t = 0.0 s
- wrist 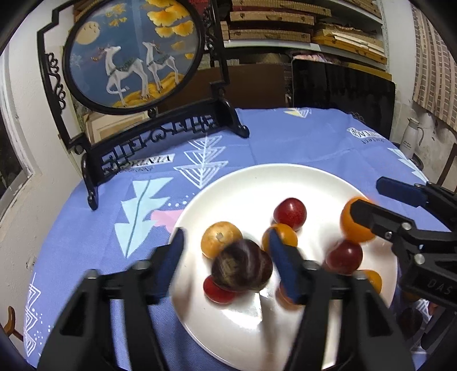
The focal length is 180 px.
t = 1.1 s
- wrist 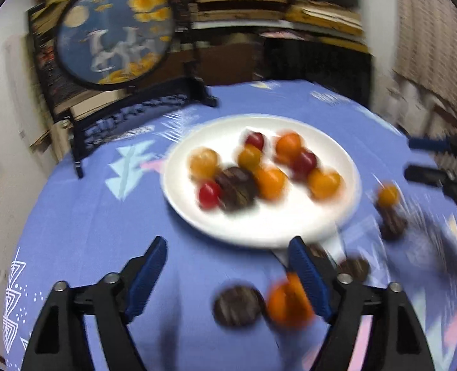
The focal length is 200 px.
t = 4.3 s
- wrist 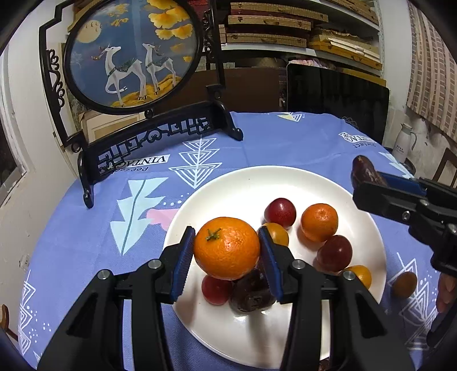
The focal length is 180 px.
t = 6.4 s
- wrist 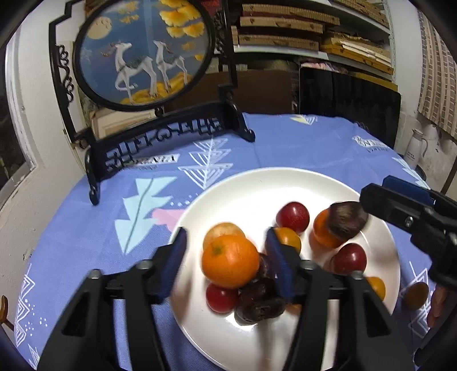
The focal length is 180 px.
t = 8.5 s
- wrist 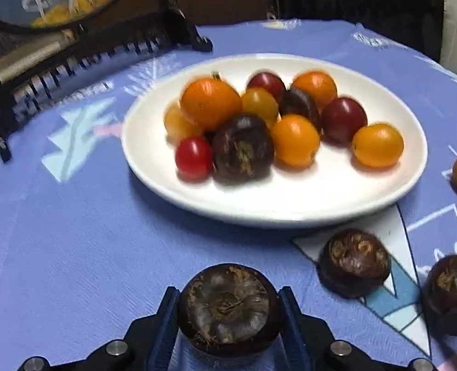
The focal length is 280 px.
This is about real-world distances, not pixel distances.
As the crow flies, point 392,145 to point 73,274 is 241 mm.
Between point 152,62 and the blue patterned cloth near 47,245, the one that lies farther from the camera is point 152,62.
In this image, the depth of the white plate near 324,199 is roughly 183 mm.
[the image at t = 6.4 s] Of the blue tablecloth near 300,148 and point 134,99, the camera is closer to point 134,99.
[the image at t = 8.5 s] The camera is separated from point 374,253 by 133 mm.
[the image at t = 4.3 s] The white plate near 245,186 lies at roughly 253 mm from the camera.
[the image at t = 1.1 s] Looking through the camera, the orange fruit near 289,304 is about 114 mm away.
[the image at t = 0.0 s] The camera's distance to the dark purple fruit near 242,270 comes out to 109 mm.
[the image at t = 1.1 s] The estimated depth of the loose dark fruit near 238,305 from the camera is 127 mm.
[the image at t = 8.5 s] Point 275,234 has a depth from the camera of 173 mm.
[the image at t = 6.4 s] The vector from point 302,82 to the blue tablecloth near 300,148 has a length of 781 mm.
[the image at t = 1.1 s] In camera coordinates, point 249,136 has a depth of 268 mm.
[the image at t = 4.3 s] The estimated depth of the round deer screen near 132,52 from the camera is 234 mm.
